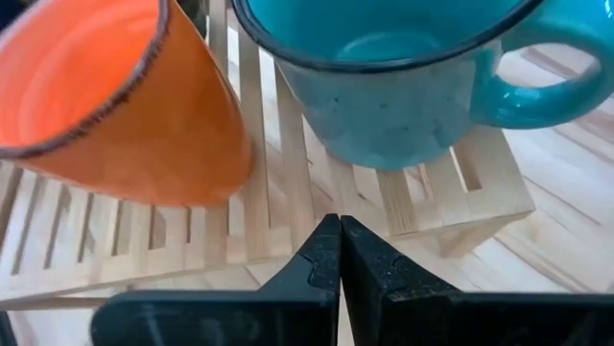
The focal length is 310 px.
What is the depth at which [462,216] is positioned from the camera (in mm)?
161

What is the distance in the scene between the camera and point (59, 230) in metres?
0.224

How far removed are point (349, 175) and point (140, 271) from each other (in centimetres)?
14.2

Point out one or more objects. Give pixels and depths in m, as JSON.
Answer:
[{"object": "teal mug", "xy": [393, 86], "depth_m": 0.100}, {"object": "orange mug", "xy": [125, 106], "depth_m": 0.100}]

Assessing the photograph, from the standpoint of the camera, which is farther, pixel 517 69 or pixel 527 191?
pixel 517 69

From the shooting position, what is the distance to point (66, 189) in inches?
9.33

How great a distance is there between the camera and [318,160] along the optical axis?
19.6cm

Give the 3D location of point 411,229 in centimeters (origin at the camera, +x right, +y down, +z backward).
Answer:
(5.4, 2.9, -16.5)

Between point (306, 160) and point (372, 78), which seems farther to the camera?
point (306, 160)

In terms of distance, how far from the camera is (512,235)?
0.307m

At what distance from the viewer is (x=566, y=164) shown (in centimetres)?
31.0

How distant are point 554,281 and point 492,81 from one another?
0.249 metres

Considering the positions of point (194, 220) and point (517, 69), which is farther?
point (517, 69)

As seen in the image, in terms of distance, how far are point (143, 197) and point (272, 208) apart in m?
0.071

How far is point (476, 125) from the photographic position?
175 millimetres

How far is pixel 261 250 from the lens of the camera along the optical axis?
0.179 meters

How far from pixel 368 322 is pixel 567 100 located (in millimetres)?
133

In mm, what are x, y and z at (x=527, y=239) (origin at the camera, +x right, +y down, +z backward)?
(215, 64, -303)
